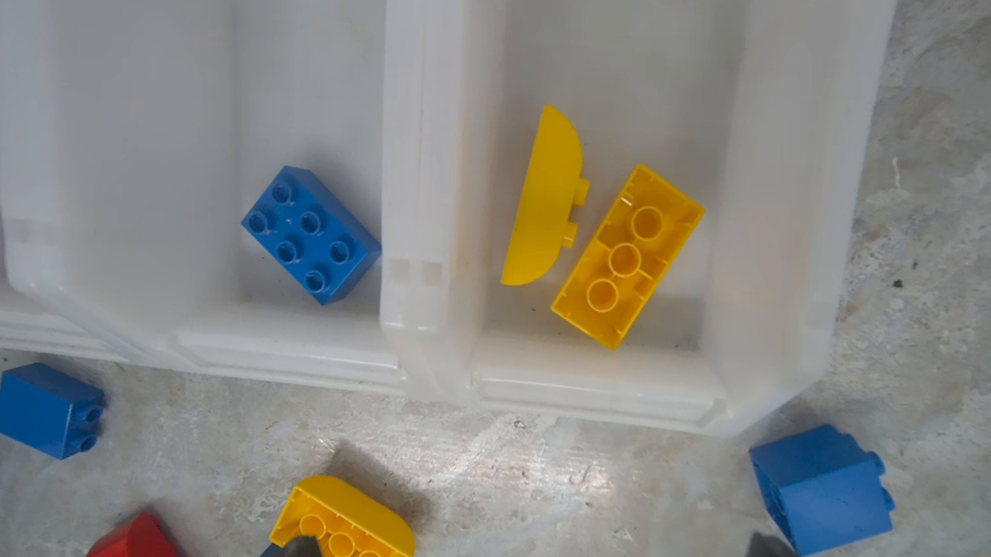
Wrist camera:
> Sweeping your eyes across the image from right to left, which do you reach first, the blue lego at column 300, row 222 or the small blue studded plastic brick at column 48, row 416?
The blue lego.
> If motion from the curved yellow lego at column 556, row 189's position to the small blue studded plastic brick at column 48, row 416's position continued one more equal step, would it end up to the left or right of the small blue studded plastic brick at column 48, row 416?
Left.
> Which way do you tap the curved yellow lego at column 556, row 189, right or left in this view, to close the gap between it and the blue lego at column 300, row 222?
Left.
